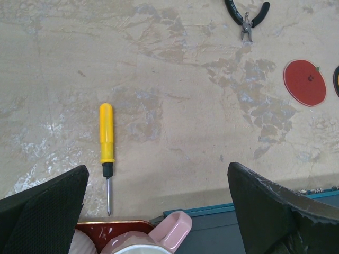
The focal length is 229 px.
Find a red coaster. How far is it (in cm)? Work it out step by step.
Position in the image: (304, 82)
Endpoints: (290, 62), (319, 104)
Size in the image = √((319 - 290)² + (104 - 62)²) = 51 px
True size ≈ 8.8 cm
Depth = focal length × true size / size in the image = 229 × 8.8 / 51 = 39.5 cm
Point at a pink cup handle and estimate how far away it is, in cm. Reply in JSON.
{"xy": [174, 233], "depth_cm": 21.3}
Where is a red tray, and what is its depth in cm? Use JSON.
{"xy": [112, 230], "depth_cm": 27.7}
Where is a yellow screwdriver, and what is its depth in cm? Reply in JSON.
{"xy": [106, 133], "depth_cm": 30.2}
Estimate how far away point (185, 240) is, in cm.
26.3
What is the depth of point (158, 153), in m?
0.323
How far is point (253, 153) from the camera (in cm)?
34.8
